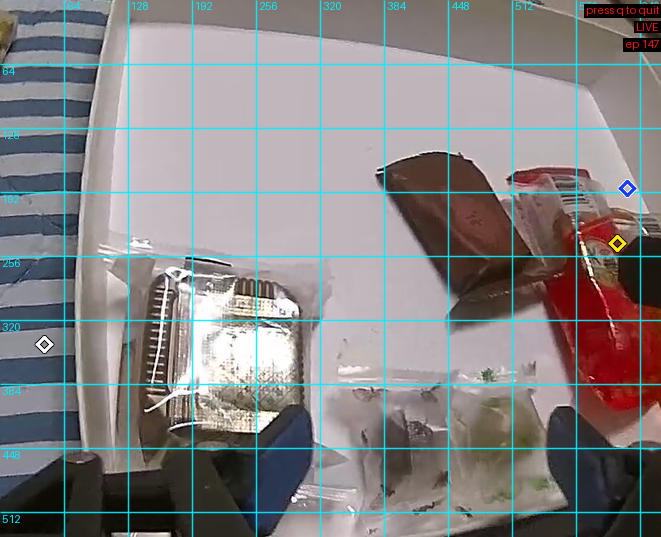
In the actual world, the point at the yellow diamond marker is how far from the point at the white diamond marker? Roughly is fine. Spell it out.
twenty-five centimetres
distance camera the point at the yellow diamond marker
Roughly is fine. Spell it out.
twenty-seven centimetres
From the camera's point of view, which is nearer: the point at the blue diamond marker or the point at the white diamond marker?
the point at the white diamond marker
